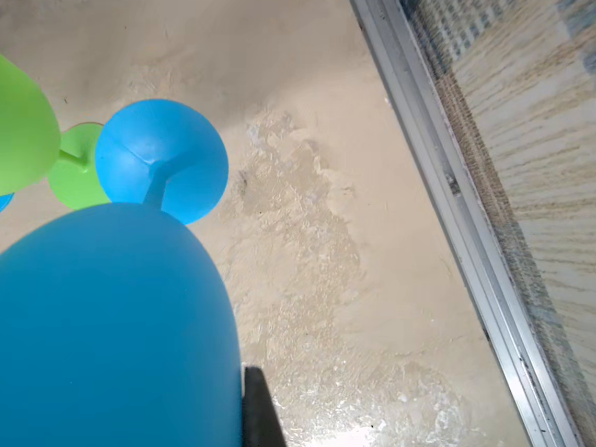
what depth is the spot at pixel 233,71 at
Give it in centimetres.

about 30.5 cm

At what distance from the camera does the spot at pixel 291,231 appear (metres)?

about 0.305 m

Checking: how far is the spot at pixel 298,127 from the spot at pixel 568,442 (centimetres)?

about 34.7 cm

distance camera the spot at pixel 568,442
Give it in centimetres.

about 36.6 cm

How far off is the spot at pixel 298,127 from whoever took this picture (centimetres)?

about 30.9 cm

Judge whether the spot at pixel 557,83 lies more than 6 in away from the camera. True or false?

true

